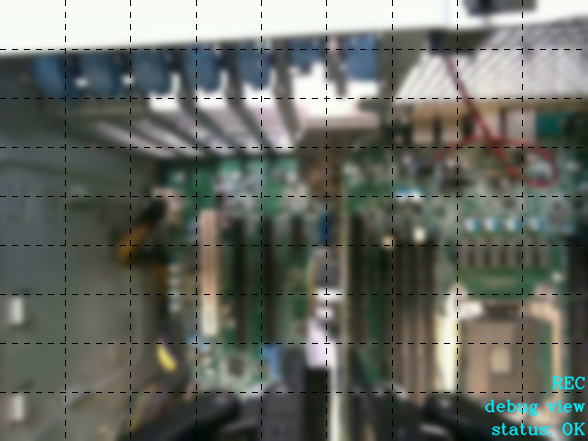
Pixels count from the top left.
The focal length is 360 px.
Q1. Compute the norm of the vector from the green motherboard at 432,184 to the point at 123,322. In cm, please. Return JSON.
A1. {"result_cm": 22.0}

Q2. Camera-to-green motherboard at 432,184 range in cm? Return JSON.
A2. {"result_cm": 24.8}

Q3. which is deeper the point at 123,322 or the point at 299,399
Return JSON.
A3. {"result": "point at 123,322"}

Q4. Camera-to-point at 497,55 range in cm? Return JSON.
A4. {"result_cm": 15.2}

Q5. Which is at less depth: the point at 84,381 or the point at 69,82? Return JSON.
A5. {"result": "point at 69,82"}

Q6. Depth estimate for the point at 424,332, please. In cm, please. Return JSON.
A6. {"result_cm": 24.7}

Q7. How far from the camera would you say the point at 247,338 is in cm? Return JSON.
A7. {"result_cm": 25.7}

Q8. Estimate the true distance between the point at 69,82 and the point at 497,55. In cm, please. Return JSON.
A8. {"result_cm": 17.9}

